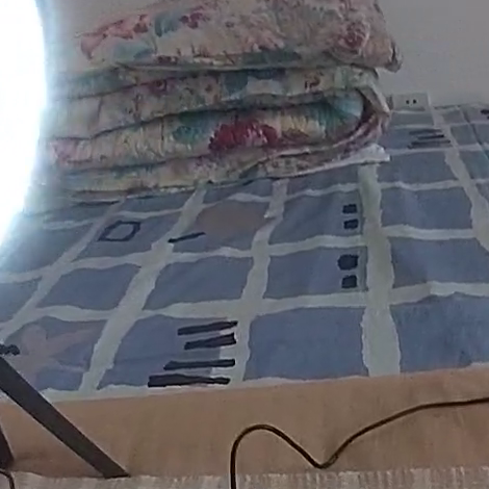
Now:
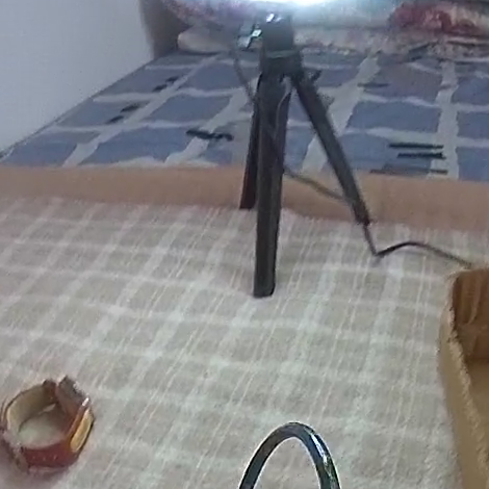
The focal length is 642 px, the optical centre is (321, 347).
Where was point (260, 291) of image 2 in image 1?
out of view
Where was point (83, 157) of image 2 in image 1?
out of view
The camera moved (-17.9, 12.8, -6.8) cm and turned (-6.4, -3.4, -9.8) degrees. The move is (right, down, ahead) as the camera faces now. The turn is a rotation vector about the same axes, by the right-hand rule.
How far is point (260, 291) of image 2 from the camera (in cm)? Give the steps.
In image 1: out of view, so can't triangulate
Depth by eye: about 46.3 cm
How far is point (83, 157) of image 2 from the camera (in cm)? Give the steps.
In image 1: out of view, so can't triangulate
Depth by eye: about 73.5 cm
